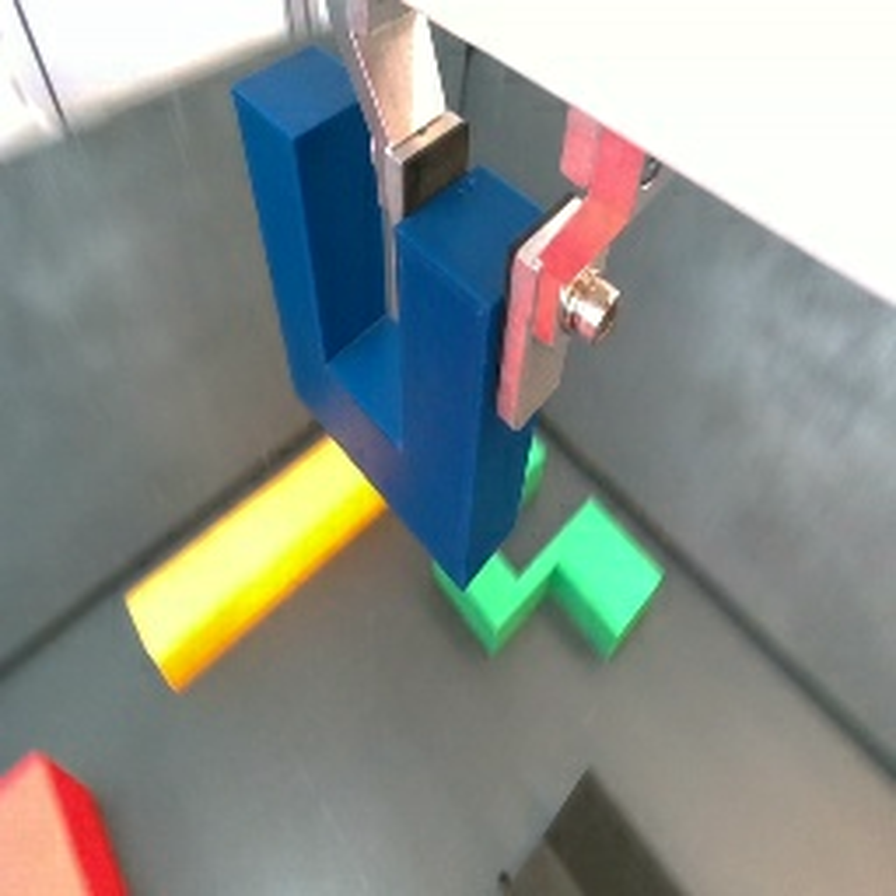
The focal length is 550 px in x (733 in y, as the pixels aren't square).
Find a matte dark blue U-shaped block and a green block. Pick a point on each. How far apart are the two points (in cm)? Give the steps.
Matte dark blue U-shaped block: at (411, 400), depth ≈ 16.6 cm
Green block: at (600, 575), depth ≈ 34.7 cm
Offset in the image plane ≈ 13.2 cm
Depth offset = 34.7 - 16.6 = 18.1 cm
Total distance = √(offset in the image plane² + depth offset²) = √(13.2² + 18.1²) = 22.4 cm
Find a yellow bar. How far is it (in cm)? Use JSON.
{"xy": [194, 607], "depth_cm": 32.4}
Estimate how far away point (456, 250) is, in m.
0.131
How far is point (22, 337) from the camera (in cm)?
33.3
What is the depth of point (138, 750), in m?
0.320
